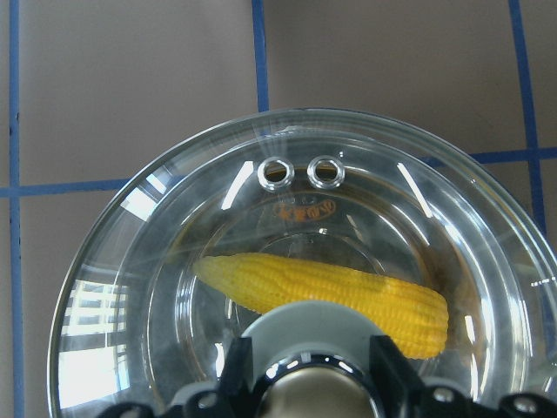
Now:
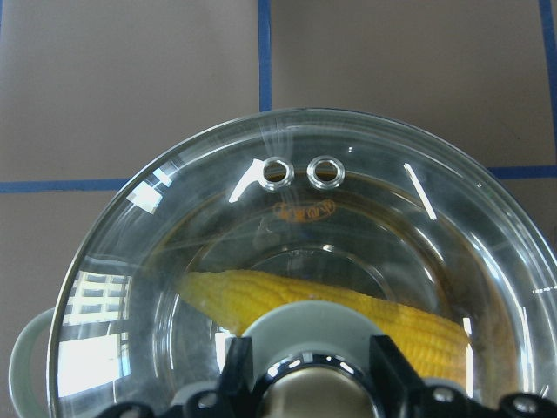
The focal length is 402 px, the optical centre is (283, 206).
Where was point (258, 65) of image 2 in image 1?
[255, 69]
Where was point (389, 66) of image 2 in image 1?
[374, 65]
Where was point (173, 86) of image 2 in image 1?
[179, 92]
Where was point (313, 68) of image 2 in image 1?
[305, 70]
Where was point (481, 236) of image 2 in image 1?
[451, 216]
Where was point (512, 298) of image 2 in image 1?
[478, 267]
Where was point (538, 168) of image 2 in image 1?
[510, 153]
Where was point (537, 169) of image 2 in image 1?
[509, 153]
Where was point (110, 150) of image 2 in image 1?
[125, 152]
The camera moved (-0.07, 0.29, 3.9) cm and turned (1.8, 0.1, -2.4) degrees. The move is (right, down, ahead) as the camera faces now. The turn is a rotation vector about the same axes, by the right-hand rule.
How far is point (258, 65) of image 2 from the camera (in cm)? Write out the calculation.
In image 1: (255, 69)
Lens distortion: small
Corrected for the turn = (255, 69) rotated by (-1.8, -0.1, 2.4) degrees = (260, 82)
Parallax in y = 82 − 65 = 17 px
Pixels from centre = 82 − 206 = -124 px
Depth = (focal length × move down − pixels from centre × move ahead) / parallax = (402 × 0.29 − (-124) × 3.9) / 17 = (116.58 − (-483.6)) / 17 = 600.18 / 17 = 35.3 cm
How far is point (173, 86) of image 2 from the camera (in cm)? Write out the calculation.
In image 1: (179, 92)
Lens distortion: small
Corrected for the turn = (179, 92) rotated by (-1.8, -0.1, 2.4) degrees = (184, 101)
Parallax in y = 101 − 86 = 15 px
Pixels from centre = 101 − 206 = -105 px
Depth = (focal length × move down − pixels from centre × move ahead) / parallax = (402 × 0.29 − (-105) × 3.9) / 15 = (116.58 − (-409.5)) / 15 = 526.08 / 15 = 35.1 cm
